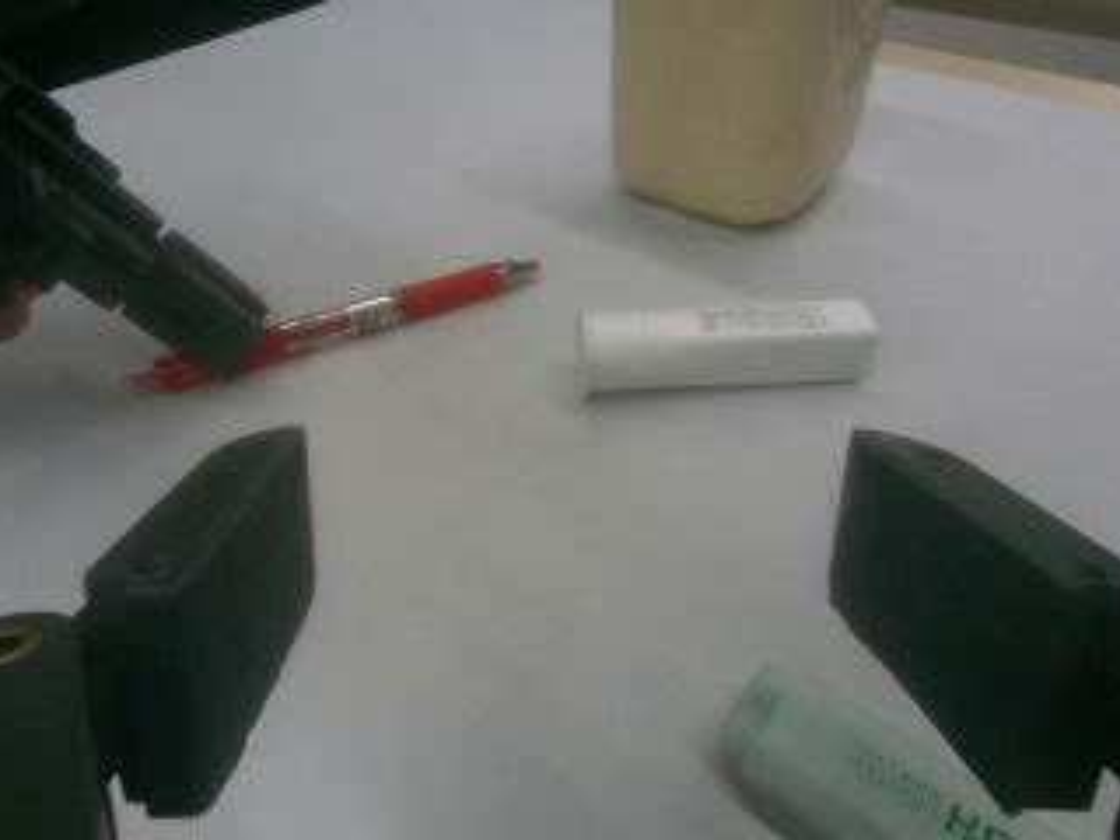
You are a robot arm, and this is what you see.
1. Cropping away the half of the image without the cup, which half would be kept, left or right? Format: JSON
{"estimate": "right"}
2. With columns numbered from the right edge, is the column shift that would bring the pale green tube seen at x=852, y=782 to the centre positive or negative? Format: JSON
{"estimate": "positive"}
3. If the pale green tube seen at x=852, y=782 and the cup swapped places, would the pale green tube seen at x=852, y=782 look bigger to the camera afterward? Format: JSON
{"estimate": "no"}
